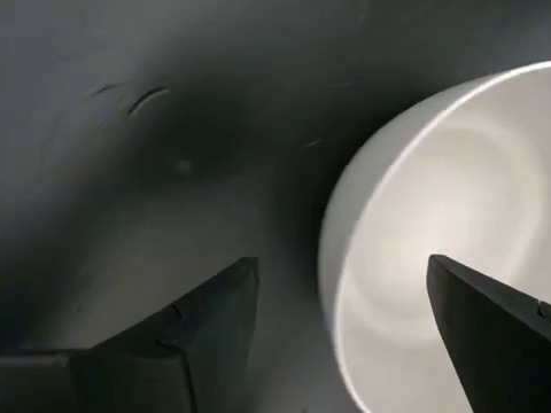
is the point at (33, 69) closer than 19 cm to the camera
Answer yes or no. yes
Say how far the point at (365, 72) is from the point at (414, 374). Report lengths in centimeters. about 14.5 cm
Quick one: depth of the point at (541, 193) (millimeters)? about 180 mm
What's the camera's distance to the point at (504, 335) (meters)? about 0.066 m
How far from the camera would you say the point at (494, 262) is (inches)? about 7.8 in
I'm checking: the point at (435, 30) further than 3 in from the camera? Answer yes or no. yes
